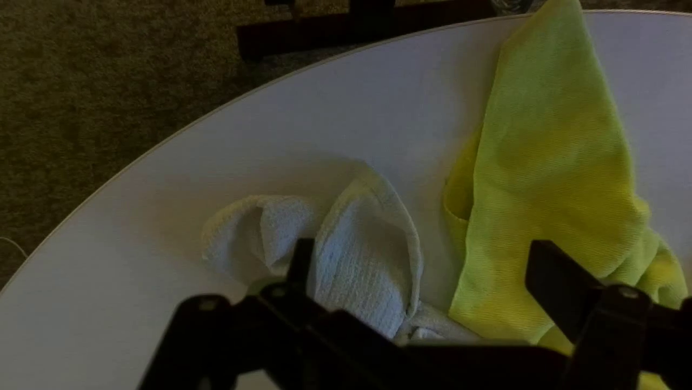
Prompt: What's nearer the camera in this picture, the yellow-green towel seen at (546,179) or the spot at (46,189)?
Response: yellow-green towel seen at (546,179)

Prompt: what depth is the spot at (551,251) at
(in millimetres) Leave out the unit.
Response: 144

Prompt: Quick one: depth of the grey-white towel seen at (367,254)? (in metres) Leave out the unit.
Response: 0.345

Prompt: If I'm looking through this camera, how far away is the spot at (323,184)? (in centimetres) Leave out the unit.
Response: 33.3

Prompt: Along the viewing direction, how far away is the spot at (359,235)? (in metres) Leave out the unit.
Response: 0.339

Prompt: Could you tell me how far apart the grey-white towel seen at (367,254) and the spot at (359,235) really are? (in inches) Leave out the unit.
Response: 0.8

